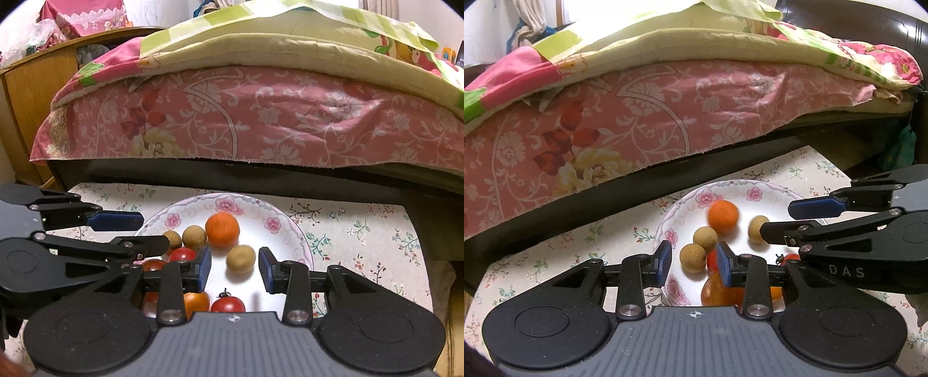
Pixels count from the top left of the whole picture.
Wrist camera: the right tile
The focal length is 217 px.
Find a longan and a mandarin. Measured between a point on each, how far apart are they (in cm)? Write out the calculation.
Longan: at (692, 258), depth ≈ 19.1 cm
Mandarin: at (723, 217), depth ≈ 22.0 cm
Difference across the image ≈ 4.7 cm
Depth difference = 22.0 − 19.1 = 2.9 cm
Distance = √(difference across the image² + depth difference²) = √(4.7² + 2.9²) = 5.5 cm
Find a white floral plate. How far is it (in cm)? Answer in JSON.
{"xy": [771, 188], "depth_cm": 25.0}
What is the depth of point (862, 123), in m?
0.448
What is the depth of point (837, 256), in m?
0.084
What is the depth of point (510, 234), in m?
0.206
